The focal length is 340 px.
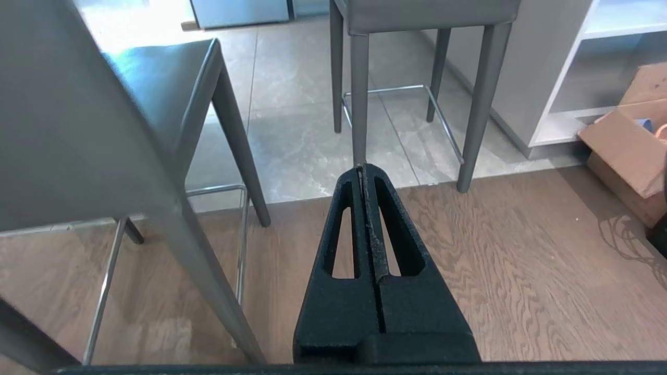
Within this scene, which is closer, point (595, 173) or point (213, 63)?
point (213, 63)

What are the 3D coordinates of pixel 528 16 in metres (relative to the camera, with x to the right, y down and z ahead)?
(0.613, -0.538, 1.053)

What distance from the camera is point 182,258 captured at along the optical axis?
17.85 inches

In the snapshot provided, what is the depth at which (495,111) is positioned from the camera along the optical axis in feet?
4.275

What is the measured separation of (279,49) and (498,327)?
1.868 meters

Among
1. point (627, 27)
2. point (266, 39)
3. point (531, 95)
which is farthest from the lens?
point (266, 39)

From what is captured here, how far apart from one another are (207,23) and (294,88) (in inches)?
44.70

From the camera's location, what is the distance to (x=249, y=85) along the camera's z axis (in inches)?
68.87

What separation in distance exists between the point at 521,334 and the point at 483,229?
1.038 ft

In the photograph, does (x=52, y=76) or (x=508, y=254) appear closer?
(x=52, y=76)

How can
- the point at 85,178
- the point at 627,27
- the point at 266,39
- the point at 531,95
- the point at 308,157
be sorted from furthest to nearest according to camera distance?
the point at 266,39
the point at 308,157
the point at 531,95
the point at 627,27
the point at 85,178

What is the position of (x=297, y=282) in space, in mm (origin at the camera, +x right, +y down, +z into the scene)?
(-102, 264, 934)

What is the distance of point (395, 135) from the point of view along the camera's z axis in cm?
138.9

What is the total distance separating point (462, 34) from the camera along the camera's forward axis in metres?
1.480

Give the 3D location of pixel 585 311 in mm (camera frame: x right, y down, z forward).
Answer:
(634, 312, 836)

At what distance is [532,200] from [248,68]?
1566mm

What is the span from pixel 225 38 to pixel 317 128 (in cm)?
126.6

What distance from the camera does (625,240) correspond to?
0.976 m

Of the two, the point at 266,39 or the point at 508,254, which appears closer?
the point at 508,254

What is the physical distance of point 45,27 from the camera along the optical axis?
9.39 inches

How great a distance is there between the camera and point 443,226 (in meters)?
1.043

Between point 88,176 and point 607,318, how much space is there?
1.095 meters

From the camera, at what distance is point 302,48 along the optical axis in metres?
2.050
